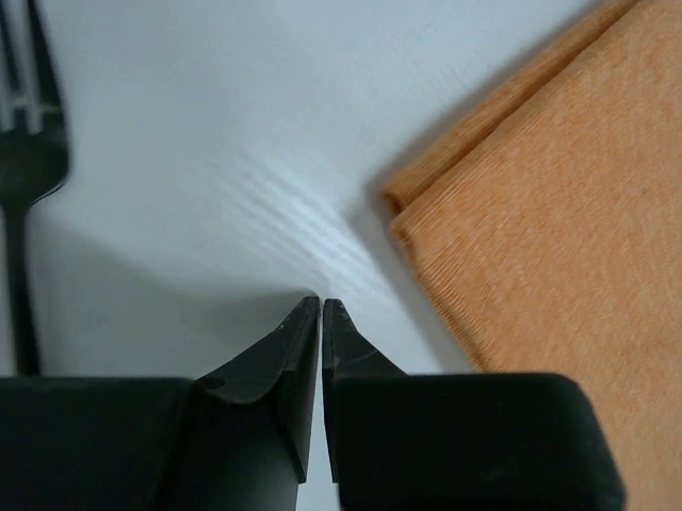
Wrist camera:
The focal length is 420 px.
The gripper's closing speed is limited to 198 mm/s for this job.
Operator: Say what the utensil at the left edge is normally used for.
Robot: Eating food
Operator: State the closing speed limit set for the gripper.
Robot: 198 mm/s
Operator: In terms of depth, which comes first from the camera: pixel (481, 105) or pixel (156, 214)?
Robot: pixel (156, 214)
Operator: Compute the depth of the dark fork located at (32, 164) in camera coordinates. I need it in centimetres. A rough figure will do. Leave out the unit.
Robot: 11
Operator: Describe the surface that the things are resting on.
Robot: A plain, smooth white surface
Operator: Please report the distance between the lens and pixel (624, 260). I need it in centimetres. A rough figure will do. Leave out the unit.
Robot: 23
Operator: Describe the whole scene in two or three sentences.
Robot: A folded orange cloth lies at the right of a white surface, and a dark fork is partly in view at the left edge. The black jaws of a gripper reach in from the bottom, with their pointed tips close together between the two.
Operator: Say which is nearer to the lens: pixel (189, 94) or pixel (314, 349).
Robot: pixel (314, 349)
